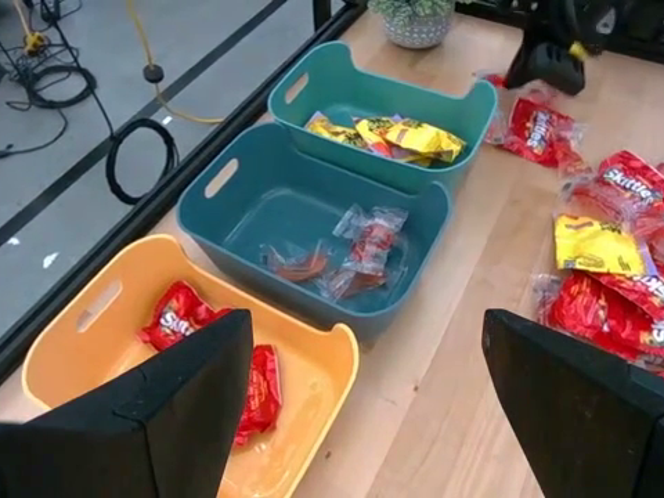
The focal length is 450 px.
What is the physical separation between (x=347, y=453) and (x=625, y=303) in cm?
25.9

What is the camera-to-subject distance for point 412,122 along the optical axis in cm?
49.0

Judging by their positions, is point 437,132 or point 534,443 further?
point 437,132

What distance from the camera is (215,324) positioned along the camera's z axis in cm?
9.6

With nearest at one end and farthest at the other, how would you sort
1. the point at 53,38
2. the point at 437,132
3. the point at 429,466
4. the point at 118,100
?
the point at 429,466
the point at 437,132
the point at 118,100
the point at 53,38

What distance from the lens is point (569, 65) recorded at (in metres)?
0.42

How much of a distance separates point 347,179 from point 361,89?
0.504 ft

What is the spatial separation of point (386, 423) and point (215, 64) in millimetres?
2067

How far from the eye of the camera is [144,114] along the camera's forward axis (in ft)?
6.19

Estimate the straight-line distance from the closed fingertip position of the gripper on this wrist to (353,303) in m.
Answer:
0.28

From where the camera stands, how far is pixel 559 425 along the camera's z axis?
7.6 centimetres

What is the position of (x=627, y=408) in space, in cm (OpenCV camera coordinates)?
(4.1, 2.2, 6.1)

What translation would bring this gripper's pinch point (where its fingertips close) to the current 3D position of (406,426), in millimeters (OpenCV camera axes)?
(46, 116, 230)

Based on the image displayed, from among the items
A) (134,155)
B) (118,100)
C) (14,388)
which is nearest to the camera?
(14,388)

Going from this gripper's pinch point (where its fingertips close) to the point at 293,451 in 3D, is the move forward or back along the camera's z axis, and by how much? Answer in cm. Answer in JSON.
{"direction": "forward", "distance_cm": 21.9}

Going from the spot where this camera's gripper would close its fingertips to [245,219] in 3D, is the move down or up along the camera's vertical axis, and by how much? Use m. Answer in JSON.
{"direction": "up", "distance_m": 0.050}

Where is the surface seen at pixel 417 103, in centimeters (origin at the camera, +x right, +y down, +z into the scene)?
(9.4, -16.2, 49.7)

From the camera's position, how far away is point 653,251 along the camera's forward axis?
0.40 metres

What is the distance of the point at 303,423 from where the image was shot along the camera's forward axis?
341mm

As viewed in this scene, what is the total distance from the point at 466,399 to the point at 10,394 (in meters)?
0.37

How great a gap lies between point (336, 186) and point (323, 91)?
14.0cm

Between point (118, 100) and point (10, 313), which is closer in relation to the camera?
point (10, 313)

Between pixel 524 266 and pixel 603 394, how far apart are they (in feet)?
1.23

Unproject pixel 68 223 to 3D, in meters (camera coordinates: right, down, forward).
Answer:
(-0.926, -0.090, 1.569)

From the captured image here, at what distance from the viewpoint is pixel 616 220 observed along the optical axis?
42.2cm

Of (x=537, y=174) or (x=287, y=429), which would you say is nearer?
(x=287, y=429)

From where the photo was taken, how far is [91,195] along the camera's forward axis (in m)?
1.64
